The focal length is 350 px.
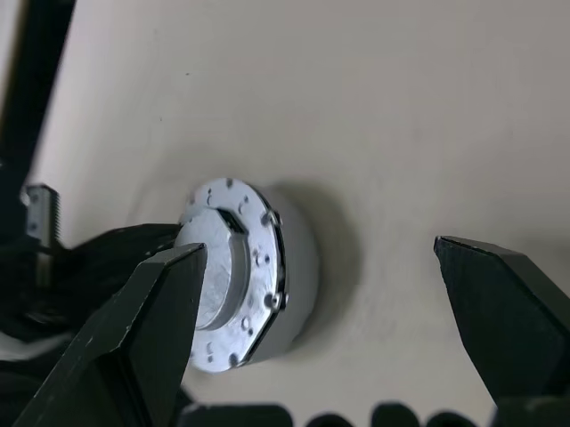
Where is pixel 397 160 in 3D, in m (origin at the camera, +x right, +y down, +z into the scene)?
(0.052, -0.024, 0.154)

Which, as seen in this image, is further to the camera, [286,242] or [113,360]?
[286,242]

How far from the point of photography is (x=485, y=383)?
7.9 centimetres

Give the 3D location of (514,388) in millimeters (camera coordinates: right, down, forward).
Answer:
(48, 35, 71)

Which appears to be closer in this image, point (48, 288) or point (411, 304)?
point (411, 304)

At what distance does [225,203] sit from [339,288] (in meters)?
0.069

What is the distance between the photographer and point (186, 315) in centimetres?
8.5

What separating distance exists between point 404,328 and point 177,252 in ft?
0.340

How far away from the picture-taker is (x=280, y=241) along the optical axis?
0.152 meters

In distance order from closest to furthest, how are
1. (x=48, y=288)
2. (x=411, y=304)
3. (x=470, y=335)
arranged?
(x=470, y=335), (x=411, y=304), (x=48, y=288)

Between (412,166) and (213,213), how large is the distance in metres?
0.093

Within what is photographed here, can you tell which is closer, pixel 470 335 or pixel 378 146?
pixel 470 335

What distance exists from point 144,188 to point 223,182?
0.151m

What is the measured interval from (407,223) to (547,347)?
0.088m

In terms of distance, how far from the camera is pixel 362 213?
0.161m

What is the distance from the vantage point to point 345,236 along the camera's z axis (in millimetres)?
167

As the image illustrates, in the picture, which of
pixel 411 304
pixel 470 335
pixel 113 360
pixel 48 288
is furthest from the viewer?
pixel 48 288

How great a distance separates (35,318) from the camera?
0.185 m

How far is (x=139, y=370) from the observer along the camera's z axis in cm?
6.1

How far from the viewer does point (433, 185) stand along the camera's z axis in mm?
143

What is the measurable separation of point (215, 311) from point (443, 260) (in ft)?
0.324

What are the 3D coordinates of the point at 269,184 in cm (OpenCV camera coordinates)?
(-0.6, -1.8, 20.6)

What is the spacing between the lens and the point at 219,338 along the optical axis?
164 millimetres
